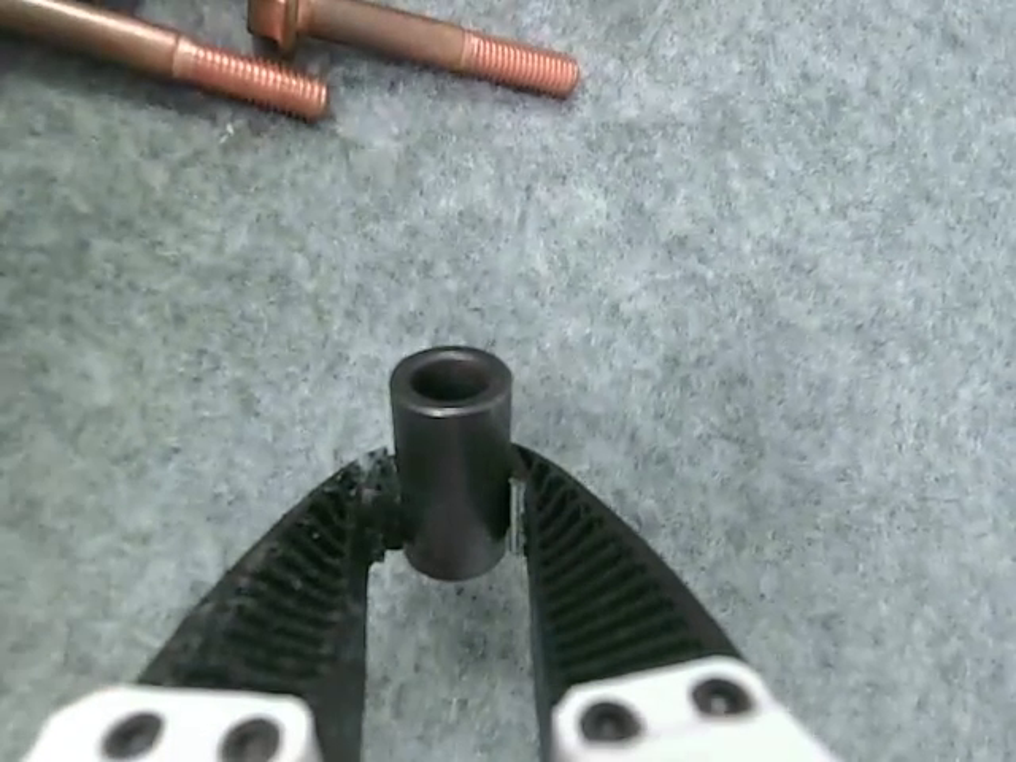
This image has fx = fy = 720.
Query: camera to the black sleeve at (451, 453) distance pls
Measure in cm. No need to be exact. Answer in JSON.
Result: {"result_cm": 11}
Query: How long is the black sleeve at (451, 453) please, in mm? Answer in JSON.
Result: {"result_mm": 42}
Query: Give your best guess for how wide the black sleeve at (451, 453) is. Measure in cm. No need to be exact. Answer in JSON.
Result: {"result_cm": 2}
